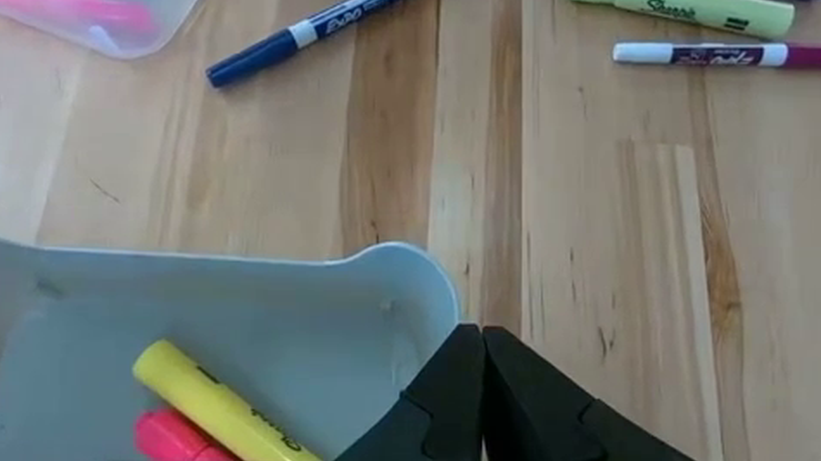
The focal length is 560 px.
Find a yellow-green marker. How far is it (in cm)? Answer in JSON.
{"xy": [723, 11], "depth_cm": 29.1}
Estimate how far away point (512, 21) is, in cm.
30.0
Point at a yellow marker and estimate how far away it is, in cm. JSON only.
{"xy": [166, 368], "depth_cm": 21.6}
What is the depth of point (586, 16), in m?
0.303
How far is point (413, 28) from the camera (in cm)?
29.6
